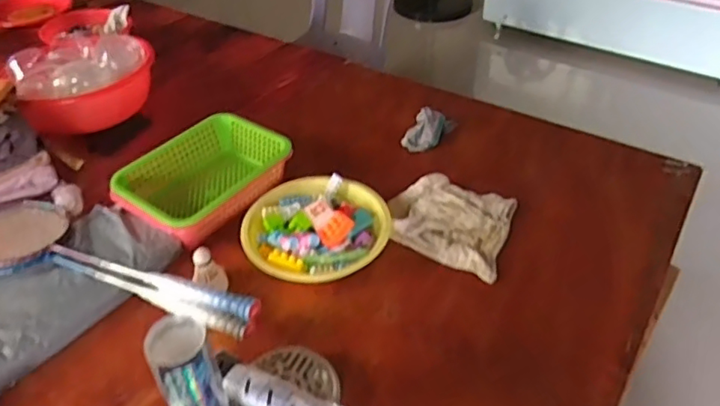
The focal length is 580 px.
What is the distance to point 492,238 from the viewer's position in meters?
1.034

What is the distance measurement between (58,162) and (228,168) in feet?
1.178

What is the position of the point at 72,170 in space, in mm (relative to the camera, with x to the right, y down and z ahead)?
(-603, -68, 1212)

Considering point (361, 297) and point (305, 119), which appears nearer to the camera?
point (361, 297)

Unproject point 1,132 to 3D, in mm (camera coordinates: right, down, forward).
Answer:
(-691, -137, 1113)

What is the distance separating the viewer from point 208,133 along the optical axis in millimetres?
1198

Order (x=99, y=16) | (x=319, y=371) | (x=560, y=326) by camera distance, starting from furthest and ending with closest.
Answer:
(x=99, y=16) > (x=560, y=326) > (x=319, y=371)

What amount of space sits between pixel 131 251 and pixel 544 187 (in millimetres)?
764

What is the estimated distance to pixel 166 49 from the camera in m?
1.616

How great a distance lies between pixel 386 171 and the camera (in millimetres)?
1344

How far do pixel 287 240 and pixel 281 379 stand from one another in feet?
0.809

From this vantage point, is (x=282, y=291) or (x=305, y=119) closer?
(x=282, y=291)

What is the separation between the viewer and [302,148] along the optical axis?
55.09 inches

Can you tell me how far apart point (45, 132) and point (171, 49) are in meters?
0.493

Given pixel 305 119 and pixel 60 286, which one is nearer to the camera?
pixel 60 286

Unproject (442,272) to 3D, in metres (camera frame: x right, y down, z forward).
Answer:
(0.138, 0.116, 0.966)

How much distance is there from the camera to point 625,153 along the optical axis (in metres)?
1.179

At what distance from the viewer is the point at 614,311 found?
904 millimetres

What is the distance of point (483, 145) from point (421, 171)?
145mm

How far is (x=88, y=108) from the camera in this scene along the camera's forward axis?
4.186 feet

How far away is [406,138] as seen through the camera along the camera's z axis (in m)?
1.261

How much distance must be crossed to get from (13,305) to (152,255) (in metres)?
0.220

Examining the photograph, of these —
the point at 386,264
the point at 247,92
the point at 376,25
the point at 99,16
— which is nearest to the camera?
the point at 386,264
